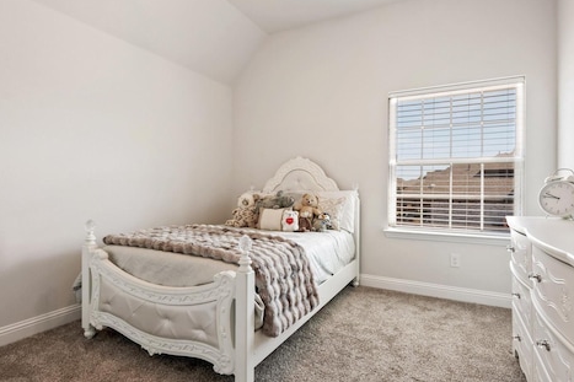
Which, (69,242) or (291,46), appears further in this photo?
(291,46)

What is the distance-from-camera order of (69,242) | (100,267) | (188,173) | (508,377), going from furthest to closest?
(188,173) > (69,242) > (100,267) > (508,377)

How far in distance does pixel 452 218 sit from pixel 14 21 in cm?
380

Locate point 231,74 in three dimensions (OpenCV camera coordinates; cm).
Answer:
(-69, -145, 412)

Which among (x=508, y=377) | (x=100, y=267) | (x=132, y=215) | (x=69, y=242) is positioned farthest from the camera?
(x=132, y=215)

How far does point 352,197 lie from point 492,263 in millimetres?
1358

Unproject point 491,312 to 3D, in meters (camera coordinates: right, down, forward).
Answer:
(1.69, 1.01, 2.70)

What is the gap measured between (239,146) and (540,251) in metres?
3.45

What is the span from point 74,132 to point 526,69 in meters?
3.74

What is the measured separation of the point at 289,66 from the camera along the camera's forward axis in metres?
3.86

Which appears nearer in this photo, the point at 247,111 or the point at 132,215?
the point at 132,215

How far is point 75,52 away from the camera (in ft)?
8.58

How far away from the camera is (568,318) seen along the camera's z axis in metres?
1.02

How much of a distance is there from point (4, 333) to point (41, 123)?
1.47 metres

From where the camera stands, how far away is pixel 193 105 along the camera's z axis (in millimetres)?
3718

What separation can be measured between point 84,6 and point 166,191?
66.4 inches

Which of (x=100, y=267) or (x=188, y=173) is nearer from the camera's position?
(x=100, y=267)

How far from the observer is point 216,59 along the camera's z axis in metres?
3.80

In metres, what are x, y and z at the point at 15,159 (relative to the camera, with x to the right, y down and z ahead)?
(-1.86, -0.22, 2.27)

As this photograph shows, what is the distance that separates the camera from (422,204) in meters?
3.24

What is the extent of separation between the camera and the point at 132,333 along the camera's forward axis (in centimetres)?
203

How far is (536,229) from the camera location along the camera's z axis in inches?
60.0

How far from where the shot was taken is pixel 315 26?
12.1 feet
